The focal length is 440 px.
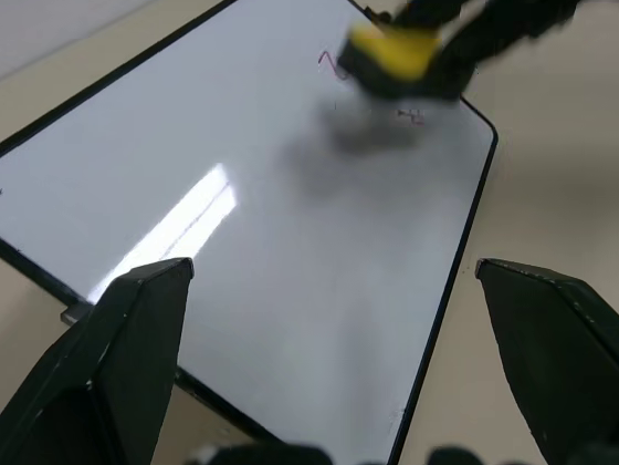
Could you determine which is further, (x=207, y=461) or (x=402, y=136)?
(x=402, y=136)

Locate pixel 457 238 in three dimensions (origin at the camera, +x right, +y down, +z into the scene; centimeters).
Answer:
(8.5, 0.4, 25.3)

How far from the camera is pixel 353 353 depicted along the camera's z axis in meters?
0.189

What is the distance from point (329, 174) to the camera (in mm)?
229

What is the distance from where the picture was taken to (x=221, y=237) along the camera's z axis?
183mm

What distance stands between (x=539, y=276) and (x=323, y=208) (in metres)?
0.141

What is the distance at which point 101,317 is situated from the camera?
6.8 cm

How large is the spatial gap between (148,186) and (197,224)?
0.97 inches

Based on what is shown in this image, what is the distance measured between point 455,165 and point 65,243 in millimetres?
229

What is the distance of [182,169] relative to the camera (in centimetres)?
18.8

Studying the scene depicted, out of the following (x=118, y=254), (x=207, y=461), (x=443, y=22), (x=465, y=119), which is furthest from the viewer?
(x=465, y=119)

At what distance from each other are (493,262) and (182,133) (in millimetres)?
146

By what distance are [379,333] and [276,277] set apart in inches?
2.16

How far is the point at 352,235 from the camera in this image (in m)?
0.218

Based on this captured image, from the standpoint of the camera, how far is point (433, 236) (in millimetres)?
245

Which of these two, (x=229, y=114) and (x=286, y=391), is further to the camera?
(x=229, y=114)

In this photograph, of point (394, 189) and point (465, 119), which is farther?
point (465, 119)

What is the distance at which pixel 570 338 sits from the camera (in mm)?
71

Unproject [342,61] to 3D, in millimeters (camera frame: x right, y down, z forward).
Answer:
(14, -73, 187)

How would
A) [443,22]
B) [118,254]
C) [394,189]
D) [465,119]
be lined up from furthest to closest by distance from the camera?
1. [465,119]
2. [394,189]
3. [443,22]
4. [118,254]

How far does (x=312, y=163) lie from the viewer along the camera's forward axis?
8.92 inches

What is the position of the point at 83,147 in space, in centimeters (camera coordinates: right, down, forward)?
(-8.9, -3.3, 16.9)

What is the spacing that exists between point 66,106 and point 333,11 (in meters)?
0.195
